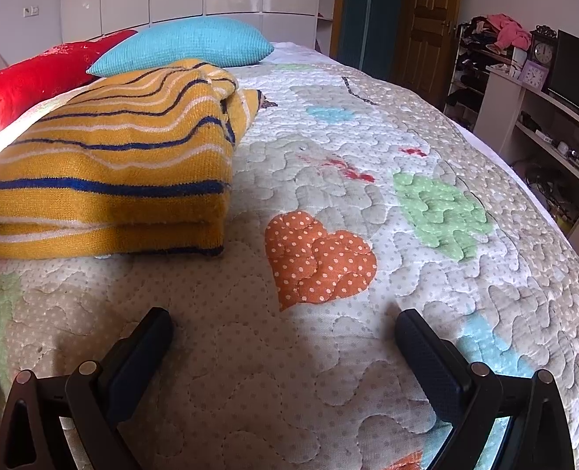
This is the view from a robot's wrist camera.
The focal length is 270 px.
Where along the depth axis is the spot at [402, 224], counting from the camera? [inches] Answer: 6
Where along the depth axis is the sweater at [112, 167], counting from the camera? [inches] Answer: 4
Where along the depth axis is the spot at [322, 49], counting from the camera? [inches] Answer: 88
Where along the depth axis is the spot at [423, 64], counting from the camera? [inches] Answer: 80
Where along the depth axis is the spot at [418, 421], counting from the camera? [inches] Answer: 3
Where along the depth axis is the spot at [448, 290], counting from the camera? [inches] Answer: 5
